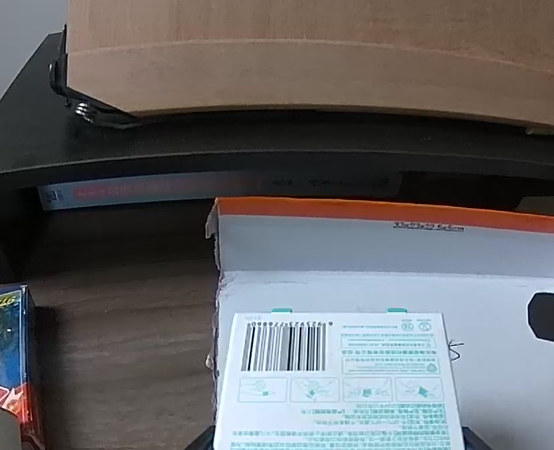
Question: Find the depth of the orange-edged white cardboard box at 477,281. Give it in inches. Number only.
Answer: 11

Question: Is distance camera to the white barcode-printed packet at 343,441 smaller than 9 inches?
Answer: Yep

Question: Let me know the depth of the point at 153,137. Give it in inches. Number only.
Answer: 9

Question: At what distance from the camera does the point at 178,333 appear, in inches? Number only.
Answer: 10

